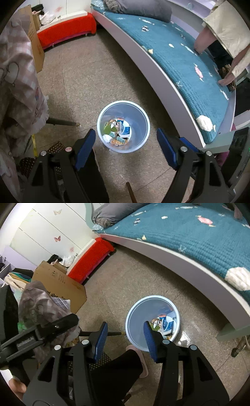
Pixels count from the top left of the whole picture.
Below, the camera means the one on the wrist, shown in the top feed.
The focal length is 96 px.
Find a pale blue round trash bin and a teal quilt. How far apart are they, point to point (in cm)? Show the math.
Pale blue round trash bin: pixel (141, 137), depth: about 46.5 cm
Teal quilt: pixel (179, 55), depth: about 48.3 cm
Offset across the image: about 55.2 cm
Depth offset = 48.3 - 46.5 = 1.8 cm
Straight-line distance = sqrt(offset across the image^2 + depth offset^2) = sqrt(55.2^2 + 1.8^2) = 55.2 cm
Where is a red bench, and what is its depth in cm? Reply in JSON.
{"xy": [65, 33], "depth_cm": 77.3}
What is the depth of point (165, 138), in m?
0.087
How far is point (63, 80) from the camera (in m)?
0.729
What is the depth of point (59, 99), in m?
0.659
